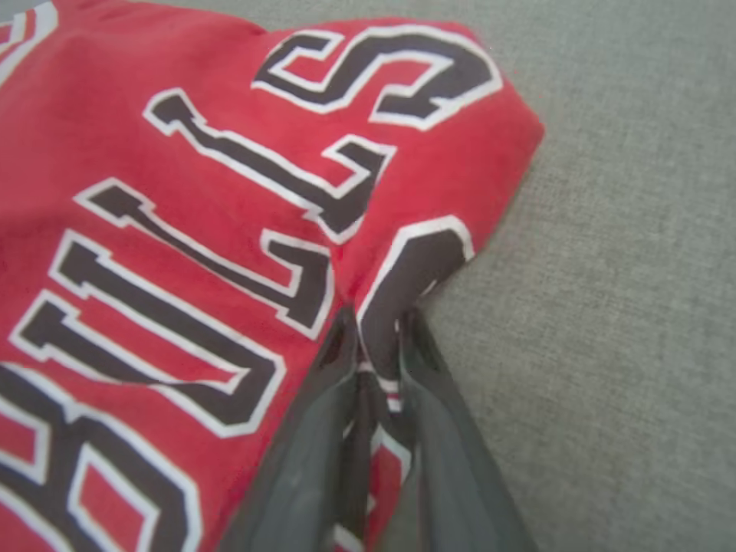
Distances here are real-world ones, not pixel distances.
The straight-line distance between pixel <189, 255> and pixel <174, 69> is 6.2 centimetres.
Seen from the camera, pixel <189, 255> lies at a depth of 10.2 centimetres.
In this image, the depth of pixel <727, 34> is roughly 10.5 centimetres.
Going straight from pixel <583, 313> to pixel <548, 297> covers 0.8 centimetres.
